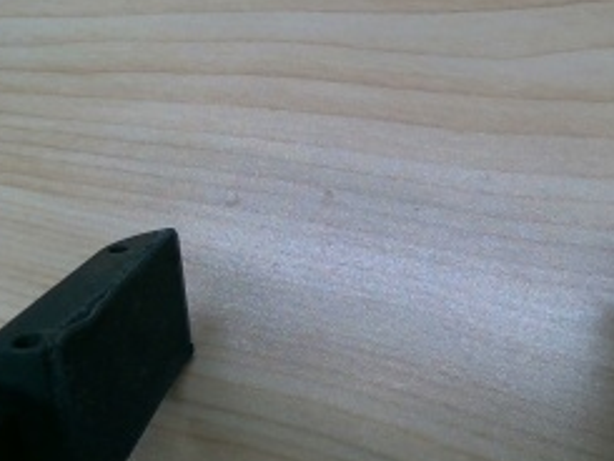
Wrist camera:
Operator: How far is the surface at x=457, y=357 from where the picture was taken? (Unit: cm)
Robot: 9.5 cm.
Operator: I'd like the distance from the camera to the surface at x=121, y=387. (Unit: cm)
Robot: 7.3 cm.
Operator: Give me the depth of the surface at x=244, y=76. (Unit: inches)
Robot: 5.2 in.
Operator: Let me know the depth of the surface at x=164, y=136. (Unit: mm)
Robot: 126 mm.
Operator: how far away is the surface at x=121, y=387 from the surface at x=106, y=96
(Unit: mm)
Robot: 82 mm.
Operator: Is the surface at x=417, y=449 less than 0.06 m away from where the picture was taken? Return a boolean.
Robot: False
